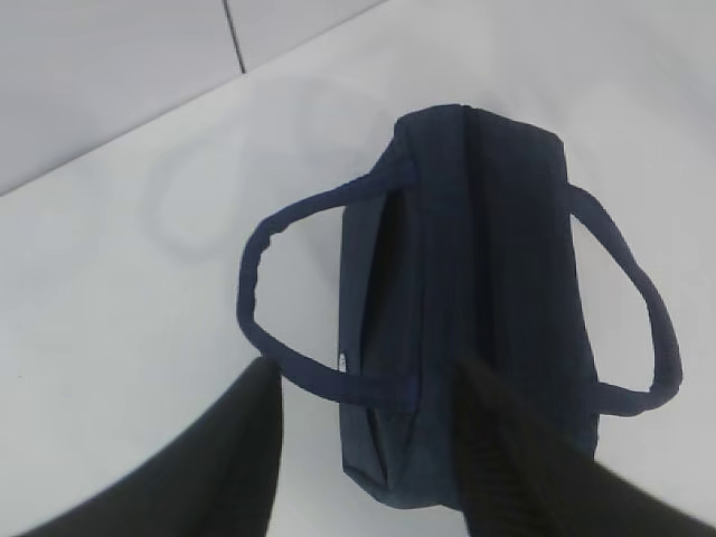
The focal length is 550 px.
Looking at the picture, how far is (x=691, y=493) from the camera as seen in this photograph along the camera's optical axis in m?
0.427

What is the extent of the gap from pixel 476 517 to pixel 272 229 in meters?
0.369

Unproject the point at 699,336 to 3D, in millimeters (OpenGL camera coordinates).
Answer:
(283, -71, -460)

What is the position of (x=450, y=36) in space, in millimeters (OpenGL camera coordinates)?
(87, 201, -520)

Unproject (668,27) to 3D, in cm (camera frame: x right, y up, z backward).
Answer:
(30.0, 21.6, -53.7)

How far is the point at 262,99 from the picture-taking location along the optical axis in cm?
49.1

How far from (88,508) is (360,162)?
429 millimetres

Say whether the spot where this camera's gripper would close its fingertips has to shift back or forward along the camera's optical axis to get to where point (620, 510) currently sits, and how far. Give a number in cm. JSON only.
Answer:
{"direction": "back", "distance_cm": 5.5}

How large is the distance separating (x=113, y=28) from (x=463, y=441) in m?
0.377

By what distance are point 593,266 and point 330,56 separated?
29.8cm

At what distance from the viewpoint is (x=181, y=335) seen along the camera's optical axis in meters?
0.435

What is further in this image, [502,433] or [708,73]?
[708,73]

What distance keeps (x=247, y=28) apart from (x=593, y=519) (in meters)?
0.456

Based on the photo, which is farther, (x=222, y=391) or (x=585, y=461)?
(x=222, y=391)

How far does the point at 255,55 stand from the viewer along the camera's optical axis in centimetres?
48.4

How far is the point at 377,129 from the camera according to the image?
1.609 feet

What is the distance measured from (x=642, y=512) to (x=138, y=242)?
442 mm

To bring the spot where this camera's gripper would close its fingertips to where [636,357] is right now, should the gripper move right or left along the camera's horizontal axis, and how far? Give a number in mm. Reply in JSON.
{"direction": "right", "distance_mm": 224}

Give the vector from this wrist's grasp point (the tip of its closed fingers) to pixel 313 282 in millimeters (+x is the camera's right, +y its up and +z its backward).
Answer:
(-39, 9, -330)

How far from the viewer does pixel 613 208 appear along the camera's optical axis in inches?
19.07

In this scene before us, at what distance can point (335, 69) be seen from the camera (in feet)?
1.652

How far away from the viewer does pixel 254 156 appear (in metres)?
0.477

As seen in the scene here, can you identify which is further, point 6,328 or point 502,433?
point 6,328

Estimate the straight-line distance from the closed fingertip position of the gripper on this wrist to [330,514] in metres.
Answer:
0.330

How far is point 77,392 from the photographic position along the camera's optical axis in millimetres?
420
